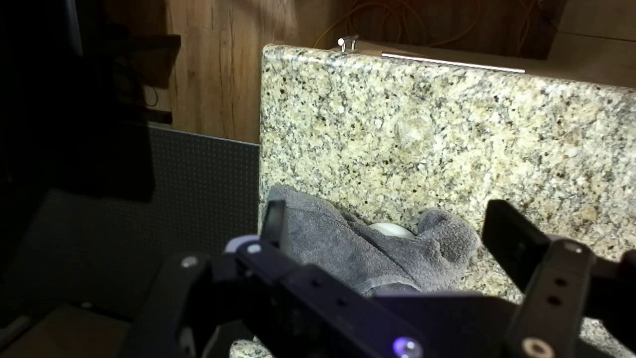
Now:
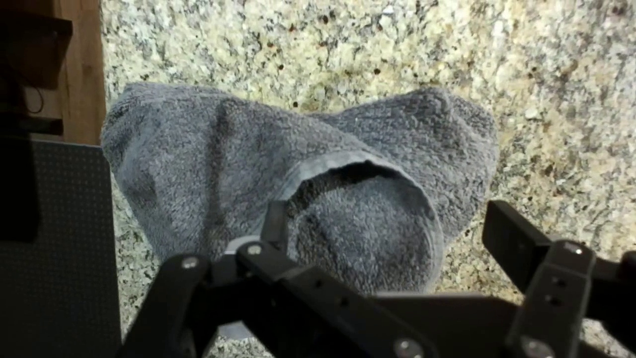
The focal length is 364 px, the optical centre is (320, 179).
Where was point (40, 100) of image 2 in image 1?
[156, 96]
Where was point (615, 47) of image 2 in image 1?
[557, 193]
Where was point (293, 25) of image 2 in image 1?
[368, 163]
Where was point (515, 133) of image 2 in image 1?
hidden
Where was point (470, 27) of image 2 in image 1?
[471, 174]
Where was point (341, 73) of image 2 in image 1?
[393, 189]
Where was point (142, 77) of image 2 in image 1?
[281, 180]
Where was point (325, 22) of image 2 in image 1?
[386, 163]
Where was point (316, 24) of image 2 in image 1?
[381, 164]
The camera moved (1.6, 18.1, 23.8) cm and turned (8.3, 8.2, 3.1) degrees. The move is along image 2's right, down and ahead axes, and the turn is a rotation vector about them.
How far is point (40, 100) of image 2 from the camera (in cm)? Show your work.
Match in image 1: (156, 96)
Lens distortion: small
Without the rotation = (156, 96) rotated by (-8.3, -8.2, -3.1) degrees = (90, 157)
Shift in y = 157 − 100 = 57 px
Pixels from centre = 157 − 179 = -22 px
Depth = (focal length × move down − pixels from centre × move ahead) ÷ shift = (364 × 18.1 − (-22) × 23.8) ÷ 57 = (6588.4 − (-523.6)) ÷ 57 = 7112 ÷ 57 = 124.8 cm
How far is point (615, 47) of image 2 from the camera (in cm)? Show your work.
Match in image 1: (557, 193)
Lens distortion: small
Without the rotation = (557, 193) rotated by (-8.3, -8.2, -3.1) degrees = (493, 233)
Shift in y = 233 − 47 = 186 px
Pixels from centre = 233 − 179 = 54 px
Depth = (focal length × move down − pixels from centre × move ahead) ÷ shift = (364 × 18.1 − 54 × 23.8) ÷ 186 = (6588.4 − 1285.2) ÷ 186 = 5303.2 ÷ 186 = 28.5 cm
